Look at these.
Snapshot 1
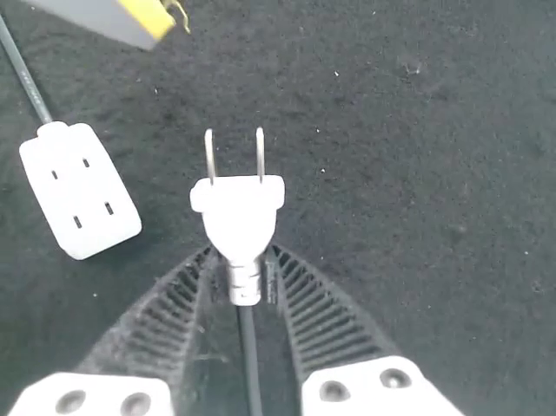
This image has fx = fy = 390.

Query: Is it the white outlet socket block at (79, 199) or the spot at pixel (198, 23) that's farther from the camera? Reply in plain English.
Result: Between the spot at pixel (198, 23) and the white outlet socket block at (79, 199), the one that lies farther from the camera is the spot at pixel (198, 23).
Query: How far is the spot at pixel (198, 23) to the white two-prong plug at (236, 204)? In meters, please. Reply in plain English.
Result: The distance from the spot at pixel (198, 23) to the white two-prong plug at (236, 204) is 0.150 m.
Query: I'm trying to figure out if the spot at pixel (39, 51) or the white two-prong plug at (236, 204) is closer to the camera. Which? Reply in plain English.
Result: Between the white two-prong plug at (236, 204) and the spot at pixel (39, 51), the nearer to the camera turns out to be the white two-prong plug at (236, 204).
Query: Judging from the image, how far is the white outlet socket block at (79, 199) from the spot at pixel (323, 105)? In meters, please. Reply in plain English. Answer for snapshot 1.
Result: A string stretched from the white outlet socket block at (79, 199) to the spot at pixel (323, 105) would measure 0.134 m.
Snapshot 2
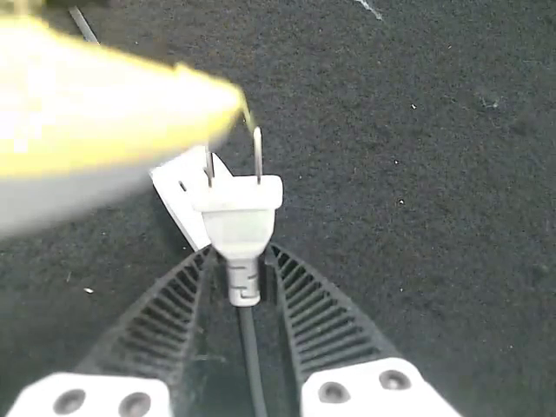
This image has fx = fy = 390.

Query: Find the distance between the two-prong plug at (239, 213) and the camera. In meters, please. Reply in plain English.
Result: From where the picture was taken, the two-prong plug at (239, 213) is about 0.111 m away.
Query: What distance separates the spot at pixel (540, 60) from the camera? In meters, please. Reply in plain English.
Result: Looking through the camera, the spot at pixel (540, 60) is about 0.268 m away.
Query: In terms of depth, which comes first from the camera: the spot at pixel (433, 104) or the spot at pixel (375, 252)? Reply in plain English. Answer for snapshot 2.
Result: Of the spot at pixel (433, 104) and the spot at pixel (375, 252), the camera is closer to the spot at pixel (375, 252).
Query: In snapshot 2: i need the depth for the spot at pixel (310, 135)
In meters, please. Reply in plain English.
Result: By my estimate, the spot at pixel (310, 135) is 0.214 m from the camera.
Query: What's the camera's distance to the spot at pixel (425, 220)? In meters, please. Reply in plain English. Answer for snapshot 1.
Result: The spot at pixel (425, 220) appears at a camera distance of 0.211 m.
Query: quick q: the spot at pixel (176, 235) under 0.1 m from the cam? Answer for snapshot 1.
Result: nope
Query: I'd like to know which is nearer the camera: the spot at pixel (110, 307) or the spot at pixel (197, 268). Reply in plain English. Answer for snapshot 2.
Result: Comparing the spot at pixel (110, 307) and the spot at pixel (197, 268), the smaller distance from the camera belongs to the spot at pixel (197, 268).
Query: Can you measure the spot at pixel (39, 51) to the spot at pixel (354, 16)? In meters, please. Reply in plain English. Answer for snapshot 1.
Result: The spot at pixel (39, 51) and the spot at pixel (354, 16) are 0.179 m apart.
